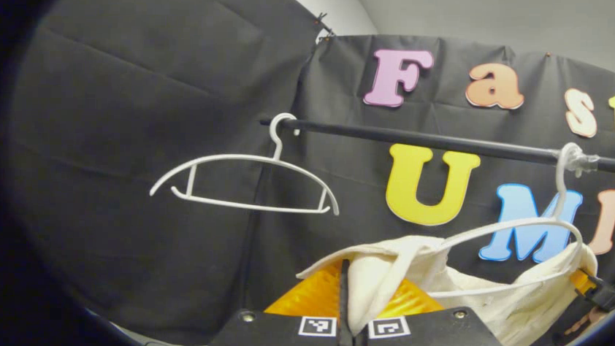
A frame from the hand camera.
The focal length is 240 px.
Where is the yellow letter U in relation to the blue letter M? The yellow U is to the left of the blue M.
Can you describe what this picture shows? A gripper holds pale fabric near a black rail with two white hangers, in front of a black backdrop decorated with colorful letters.
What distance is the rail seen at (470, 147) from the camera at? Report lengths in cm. roughly 24 cm
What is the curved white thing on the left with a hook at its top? A clothes hanger
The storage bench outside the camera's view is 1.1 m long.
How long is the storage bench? The storage bench is 1.1 m long.
